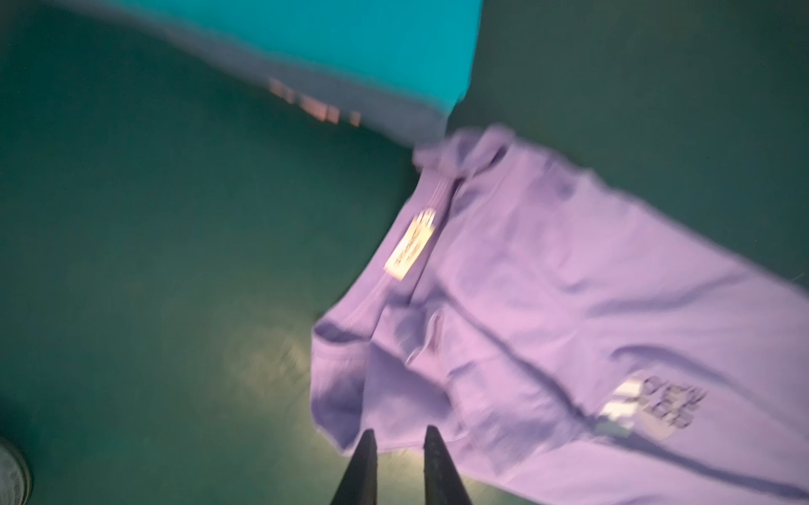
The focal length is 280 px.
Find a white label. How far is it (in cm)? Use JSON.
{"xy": [411, 244], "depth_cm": 20.3}
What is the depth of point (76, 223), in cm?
19.5
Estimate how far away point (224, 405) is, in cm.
21.8
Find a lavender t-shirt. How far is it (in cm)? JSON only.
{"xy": [596, 351], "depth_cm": 21.9}
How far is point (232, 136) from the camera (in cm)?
19.2
